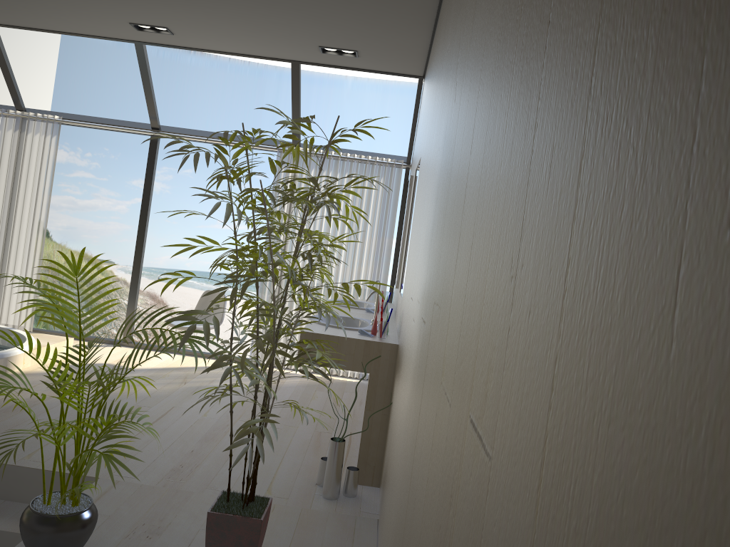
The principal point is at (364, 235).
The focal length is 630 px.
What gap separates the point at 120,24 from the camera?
16.4 ft

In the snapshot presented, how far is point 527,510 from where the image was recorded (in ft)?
1.63

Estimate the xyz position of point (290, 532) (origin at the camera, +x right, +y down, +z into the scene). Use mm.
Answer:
(-324, 1292, 2745)

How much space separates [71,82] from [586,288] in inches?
636

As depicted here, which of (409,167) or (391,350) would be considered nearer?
(391,350)

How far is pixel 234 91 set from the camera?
53.2 feet

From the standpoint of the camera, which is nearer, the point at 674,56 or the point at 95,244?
the point at 674,56

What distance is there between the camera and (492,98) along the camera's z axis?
3.32 ft

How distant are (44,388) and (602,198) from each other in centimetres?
473

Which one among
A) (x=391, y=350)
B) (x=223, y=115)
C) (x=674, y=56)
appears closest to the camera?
(x=674, y=56)

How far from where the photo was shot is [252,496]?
236 centimetres

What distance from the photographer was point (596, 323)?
1.30 feet

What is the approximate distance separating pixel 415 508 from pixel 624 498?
1119mm

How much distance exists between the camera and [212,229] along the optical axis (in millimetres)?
16127

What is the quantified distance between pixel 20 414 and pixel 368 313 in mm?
2321

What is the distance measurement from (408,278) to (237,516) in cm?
147

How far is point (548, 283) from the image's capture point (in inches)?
20.6

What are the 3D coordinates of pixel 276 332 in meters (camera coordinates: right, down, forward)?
(-0.33, 0.36, 2.33)

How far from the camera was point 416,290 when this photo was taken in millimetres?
2381

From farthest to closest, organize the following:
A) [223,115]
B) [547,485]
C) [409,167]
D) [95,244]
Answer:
[223,115], [95,244], [409,167], [547,485]

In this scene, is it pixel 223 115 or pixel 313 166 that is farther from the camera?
pixel 223 115

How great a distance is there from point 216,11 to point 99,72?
39.3 feet

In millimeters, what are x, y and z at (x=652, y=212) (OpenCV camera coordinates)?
(153, -12, 335)
